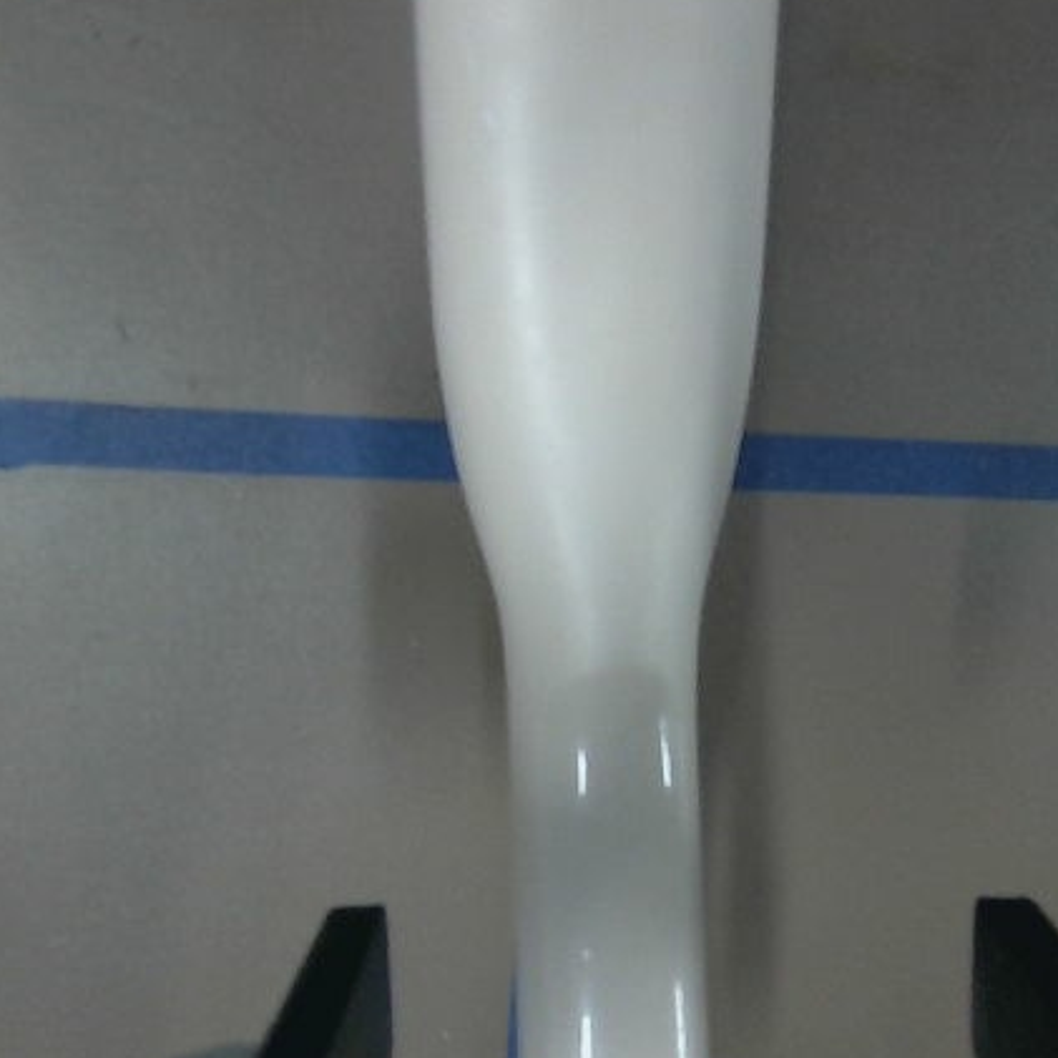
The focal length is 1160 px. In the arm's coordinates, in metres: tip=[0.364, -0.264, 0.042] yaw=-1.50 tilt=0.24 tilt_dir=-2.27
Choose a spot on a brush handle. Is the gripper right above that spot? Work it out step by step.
Brush handle: pixel (596, 428)
Going straight down, the gripper lands at: (681, 953)
Gap right in the image ≈ -0.014 m
Gap up in the image ≈ 0.077 m
Image right, in the arm's axes = (cos(yaw), sin(yaw)) = (cos(-1.50), sin(-1.50)) = (0.071, -0.997)
Image up, in the arm's axes = (-sin(yaw), cos(yaw)) = (0.997, 0.071)
Move = gap right * image right + gap up * image up = -0.014 * (0.071, -0.997) + 0.077 * (0.997, 0.071) = (0.076, 0.019) m
New position = tip + move = (0.364, -0.264) + (0.076, 0.019) = (0.440, -0.245) m
Length of the move = sqrt(0.076^2 + 0.019^2) = 0.078 m
Lined up (within 0.02 m)? 0.078 >= 0.02, so no
